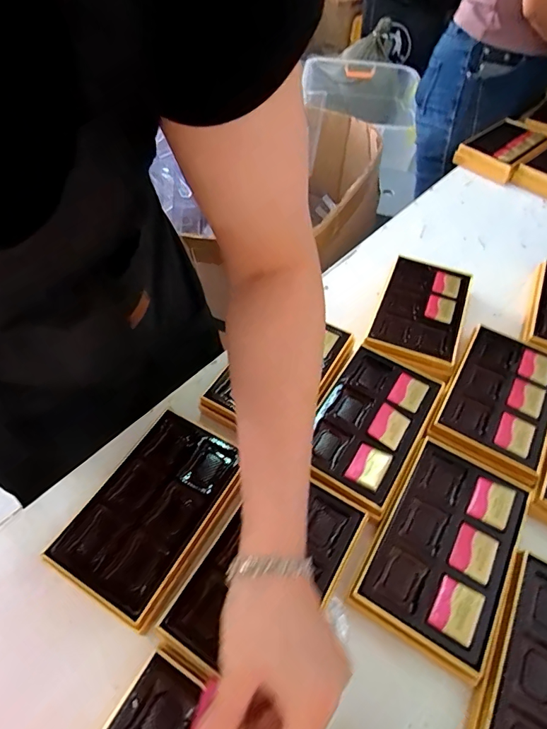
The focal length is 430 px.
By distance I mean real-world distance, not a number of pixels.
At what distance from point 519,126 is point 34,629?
109.8 centimetres

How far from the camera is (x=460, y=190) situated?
0.779 meters

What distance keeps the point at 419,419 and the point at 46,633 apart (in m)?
0.375

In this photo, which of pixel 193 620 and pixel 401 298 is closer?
pixel 193 620

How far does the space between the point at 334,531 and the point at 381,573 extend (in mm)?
49

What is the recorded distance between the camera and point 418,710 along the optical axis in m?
0.321

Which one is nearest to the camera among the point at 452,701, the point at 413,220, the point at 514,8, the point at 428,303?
the point at 452,701

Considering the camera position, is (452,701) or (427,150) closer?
(452,701)

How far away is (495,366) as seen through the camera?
48.8 cm

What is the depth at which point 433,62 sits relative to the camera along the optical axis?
977 millimetres

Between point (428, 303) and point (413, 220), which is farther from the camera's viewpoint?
point (413, 220)

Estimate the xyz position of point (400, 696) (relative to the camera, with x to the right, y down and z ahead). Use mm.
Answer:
(96, 251, 327)

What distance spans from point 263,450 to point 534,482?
281mm

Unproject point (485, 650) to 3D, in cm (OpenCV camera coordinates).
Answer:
(15.5, 21.0, 31.8)

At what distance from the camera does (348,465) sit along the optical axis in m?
0.406

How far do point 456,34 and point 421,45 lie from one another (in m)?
1.710

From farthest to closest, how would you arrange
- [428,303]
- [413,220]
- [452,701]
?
1. [413,220]
2. [428,303]
3. [452,701]

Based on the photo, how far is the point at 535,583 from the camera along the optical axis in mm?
350

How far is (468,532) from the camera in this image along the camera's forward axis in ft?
1.200

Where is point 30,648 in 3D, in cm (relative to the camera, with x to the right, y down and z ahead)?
(-19.1, 22.3, 34.0)

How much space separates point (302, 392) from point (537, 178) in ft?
2.379

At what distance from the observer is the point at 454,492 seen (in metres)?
0.394

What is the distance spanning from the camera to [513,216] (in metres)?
0.728
